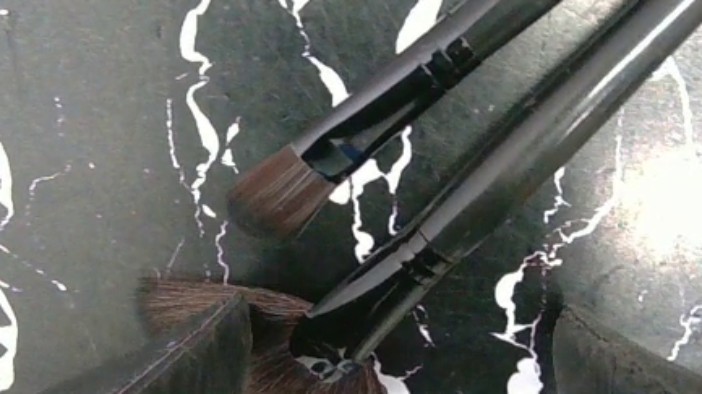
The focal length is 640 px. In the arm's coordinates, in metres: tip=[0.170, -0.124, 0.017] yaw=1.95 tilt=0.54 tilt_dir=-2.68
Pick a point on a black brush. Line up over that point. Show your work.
Black brush: pixel (336, 339)
Going straight down, the gripper lands at: (396, 318)
Error right in the picture ≈ -0.014 m
Error up in the picture ≈ -0.004 m
Picture right, in the arm's axes = (cos(yaw), sin(yaw)) = (cos(1.95), sin(1.95)) = (-0.370, 0.929)
Picture up, in the arm's axes = (-sin(yaw), cos(yaw)) = (-0.929, -0.370)
Move = error right · picture right + error up · picture up = -0.014 · (-0.370, 0.929) + (-0.004) · (-0.929, -0.370) = (0.009, -0.012) m
New position = tip + move = (0.170, -0.124) + (0.009, -0.012) = (0.179, -0.136) m
Distance to move = √(0.009² + (-0.012)²) = 0.015 m
Lined up to begin with (within 0.02 m)? 0.015 < 0.02, so yes
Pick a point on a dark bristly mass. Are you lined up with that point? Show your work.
Dark bristly mass: pixel (281, 193)
Going straight down, the gripper lands at: (396, 318)
Error right in the picture ≈ -0.026 m
Error up in the picture ≈ 0.030 m
Picture right, in the arm's axes = (cos(yaw), sin(yaw)) = (cos(1.95), sin(1.95)) = (-0.370, 0.929)
Picture up, in the arm's axes = (-sin(yaw), cos(yaw)) = (-0.929, -0.370)
Move = error right · picture right + error up · picture up = -0.026 · (-0.370, 0.929) + 0.030 · (-0.929, -0.370) = (-0.018, -0.035) m
New position = tip + move = (0.170, -0.124) + (-0.018, -0.035) = (0.152, -0.159) m
Distance to move = √((-0.018)² + (-0.035)²) = 0.039 m
Lined up (within 0.02 m)? 0.039 ≥ 0.02, so no
